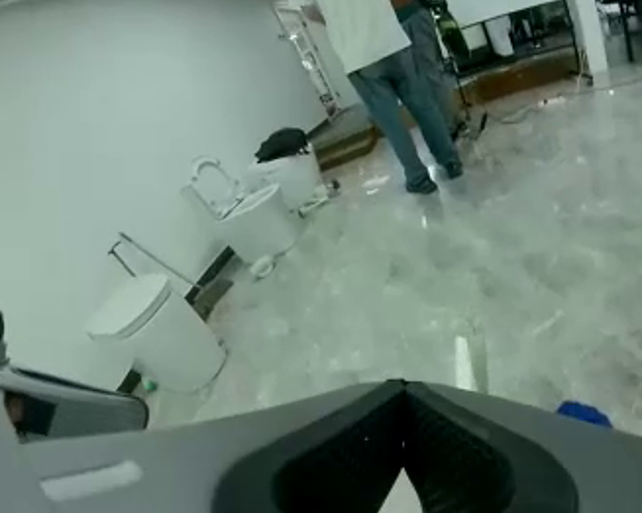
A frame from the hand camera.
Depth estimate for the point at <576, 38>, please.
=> Roughly 1.78 meters from the viewpoint.
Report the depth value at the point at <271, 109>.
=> Somewhere near 3.43 meters.
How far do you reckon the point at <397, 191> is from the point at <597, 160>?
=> Best guess: 1.22 meters.
